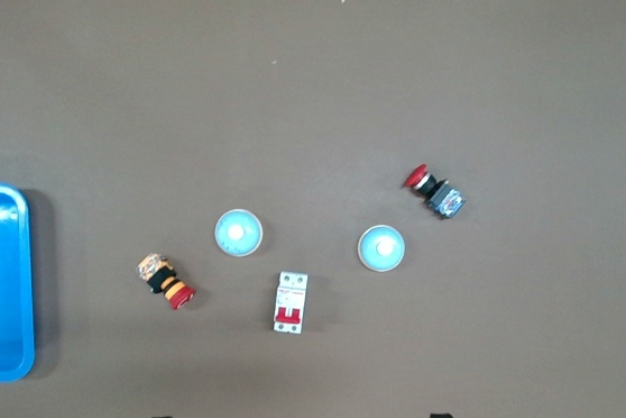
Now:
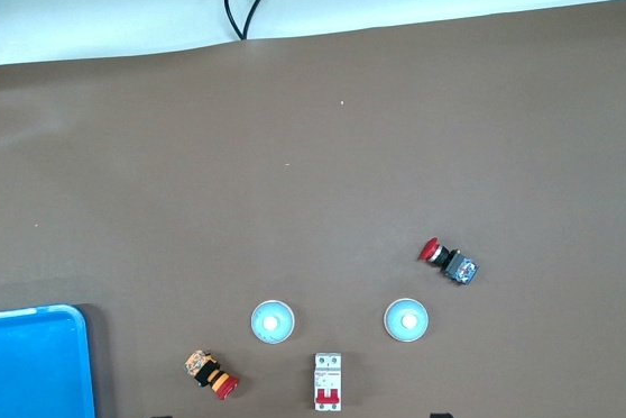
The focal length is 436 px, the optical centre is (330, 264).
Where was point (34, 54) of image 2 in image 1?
out of view
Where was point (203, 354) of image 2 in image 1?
[159, 258]
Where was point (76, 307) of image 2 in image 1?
[20, 191]
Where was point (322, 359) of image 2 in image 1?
[287, 277]
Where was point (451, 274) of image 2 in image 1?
[435, 205]
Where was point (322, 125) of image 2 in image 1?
[318, 22]
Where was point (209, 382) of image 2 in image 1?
[162, 289]
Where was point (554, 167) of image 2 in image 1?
[560, 107]
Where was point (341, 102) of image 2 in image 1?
[342, 0]
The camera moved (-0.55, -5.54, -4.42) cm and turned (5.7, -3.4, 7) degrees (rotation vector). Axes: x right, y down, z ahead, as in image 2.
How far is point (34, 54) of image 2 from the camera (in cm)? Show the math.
Match in image 1: out of view, so can't triangulate
Depth by eye ≈ 69.2 cm
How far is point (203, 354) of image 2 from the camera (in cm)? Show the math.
Match in image 1: (159, 258)
Lens distortion: small
Corrected for the turn = (159, 258) rotated by (-5.7, 3.4, -7) degrees = (190, 320)
Disparity in y = 320 - 354 = -34 px
Pixels from centre = 320 - 264 = 56 px
Depth = (focal length × move down - pixels from centre × move ahead) / disparity = (436 × (-5.54) - 56 × (-4.42)) / (-34) = (-2415.44 - (-247.52)) / (-34) = -2167.92 / (-34) = 63.8 cm
